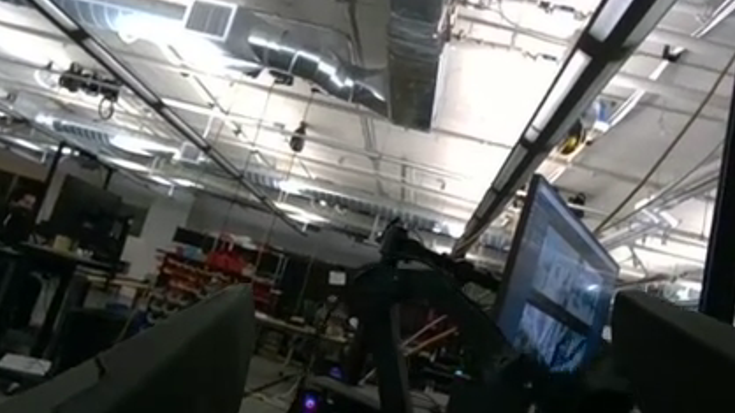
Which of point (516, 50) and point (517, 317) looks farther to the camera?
point (516, 50)

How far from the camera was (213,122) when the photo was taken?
467.8cm

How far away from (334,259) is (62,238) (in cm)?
204.4

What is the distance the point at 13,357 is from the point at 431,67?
110.16 inches

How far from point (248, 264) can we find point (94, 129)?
1.75 m

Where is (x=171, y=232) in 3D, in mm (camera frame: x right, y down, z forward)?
(-1546, 208, 4543)

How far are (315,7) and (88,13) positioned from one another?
127.2cm

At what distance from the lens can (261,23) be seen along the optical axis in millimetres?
3111

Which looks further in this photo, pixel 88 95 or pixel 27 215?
pixel 88 95

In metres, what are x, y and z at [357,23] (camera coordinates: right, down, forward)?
(-0.049, -0.979, 3.054)

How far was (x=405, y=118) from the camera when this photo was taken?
136.78 inches

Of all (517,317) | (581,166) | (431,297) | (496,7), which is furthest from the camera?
(581,166)

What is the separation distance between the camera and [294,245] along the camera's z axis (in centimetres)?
468.6

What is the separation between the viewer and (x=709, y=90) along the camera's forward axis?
271.4 centimetres

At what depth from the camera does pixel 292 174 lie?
4.78 metres

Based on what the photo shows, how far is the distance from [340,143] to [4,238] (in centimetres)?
240.1

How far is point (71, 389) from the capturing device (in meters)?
0.07

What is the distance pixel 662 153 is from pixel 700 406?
3758 millimetres

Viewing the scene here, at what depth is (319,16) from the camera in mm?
3083

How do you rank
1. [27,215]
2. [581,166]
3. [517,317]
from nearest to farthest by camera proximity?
[517,317], [27,215], [581,166]

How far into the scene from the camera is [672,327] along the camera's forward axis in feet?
0.28

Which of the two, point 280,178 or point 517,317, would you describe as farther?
point 280,178

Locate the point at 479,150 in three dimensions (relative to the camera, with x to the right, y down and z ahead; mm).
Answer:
(814, -409, 4122)
